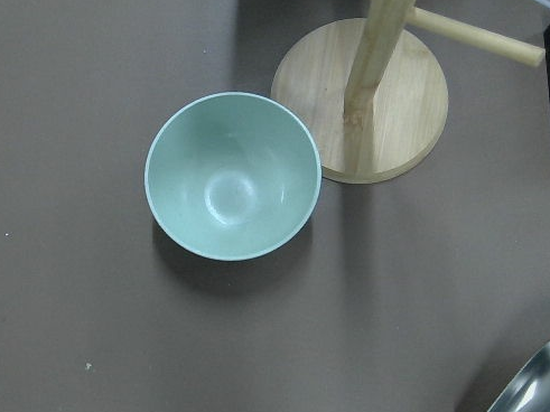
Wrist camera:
range to the green bowl: 44.4 centimeters
the green bowl seen at (230, 174) to the wooden stand seen at (388, 95) straight line: 15.2 centimeters
the green bowl real width: 13.5 centimeters
the wooden stand distance to camera: 44.6 centimeters
